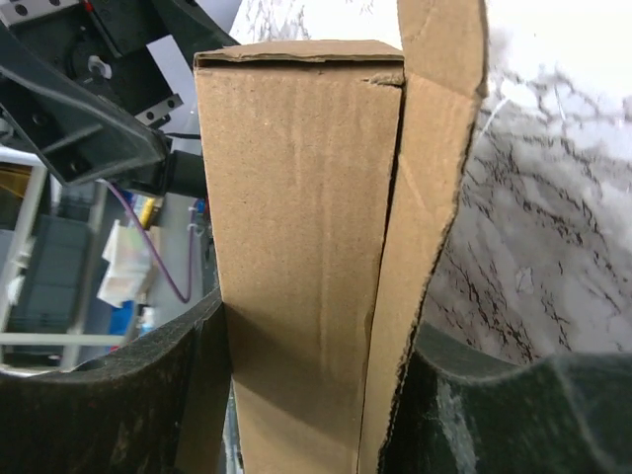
Input: From where the camera stands, is the surface at (x=342, y=292) or the surface at (x=405, y=180) closer?
Output: The surface at (x=405, y=180)
Input: Say the depth of the surface at (x=393, y=384). Answer in inches.
Output: Roughly 3.2 inches
Input: distance from camera to the surface at (x=139, y=358) (inches)?
Output: Roughly 2.9 inches
Input: Depth of the surface at (x=119, y=289) from the viewer (inches)?
Output: Roughly 34.2 inches
Input: Give an estimate of the distance between the surface at (x=405, y=180) and the surface at (x=139, y=358). Answer in inches.
Output: Roughly 2.5 inches
Input: need distance the surface at (x=262, y=409) to the surface at (x=393, y=384)
Answer in inches.
Output: Roughly 2.7 inches
Input: What is the distance between the camera and the surface at (x=262, y=409) (inches)?
Output: Roughly 5.3 inches
